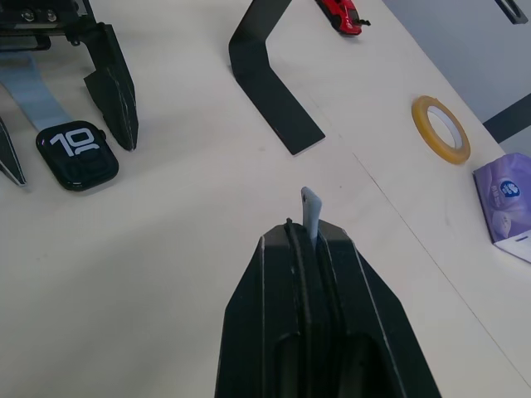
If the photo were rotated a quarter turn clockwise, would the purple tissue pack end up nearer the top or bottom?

bottom

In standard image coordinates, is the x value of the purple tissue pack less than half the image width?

no

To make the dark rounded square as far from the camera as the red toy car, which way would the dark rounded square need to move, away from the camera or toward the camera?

away from the camera

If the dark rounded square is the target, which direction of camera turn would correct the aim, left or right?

left

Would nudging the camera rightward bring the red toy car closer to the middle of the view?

yes

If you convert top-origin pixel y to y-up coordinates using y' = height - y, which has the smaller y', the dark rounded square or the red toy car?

the dark rounded square

